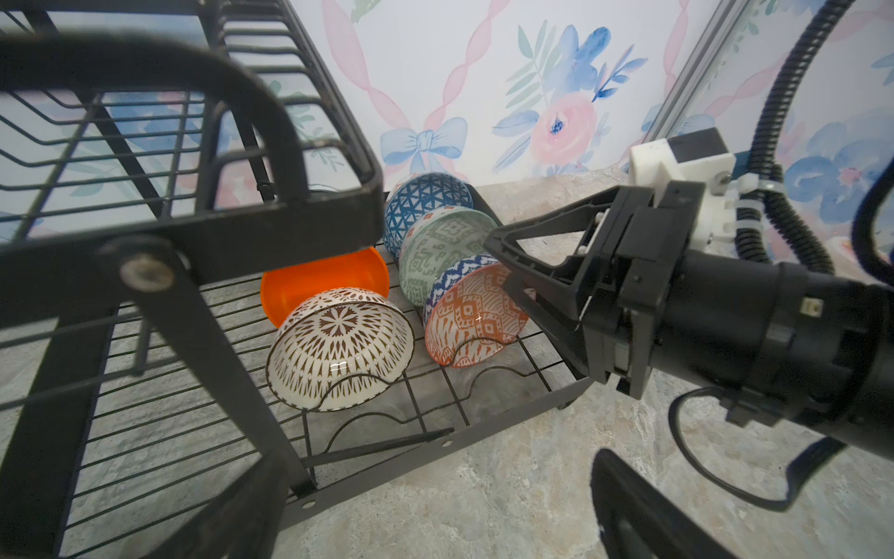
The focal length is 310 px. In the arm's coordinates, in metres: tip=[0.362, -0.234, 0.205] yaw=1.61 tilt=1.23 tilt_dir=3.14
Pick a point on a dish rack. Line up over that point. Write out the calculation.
Dish rack: pixel (150, 418)
Going straight down, the gripper lands at: (410, 553)
Gap right in the picture ≈ -0.228 m
Gap up in the picture ≈ 0.087 m
Picture right, in the arm's axes = (cos(yaw), sin(yaw)) = (cos(1.61), sin(1.61)) = (-0.039, 0.999)
Picture up, in the arm's axes = (-sin(yaw), cos(yaw)) = (-0.999, -0.039)
Move = gap right * picture right + gap up * picture up = -0.228 * (-0.039, 0.999) + 0.087 * (-0.999, -0.039) = (-0.078, -0.231) m
Target = tip + move = (0.362, -0.234) + (-0.078, -0.231) = (0.284, -0.465) m
Distance to move = sqrt((-0.078)^2 + (-0.231)^2) = 0.244 m
Lined up before the move (within 0.02 m)? 0.244 >= 0.02, so no
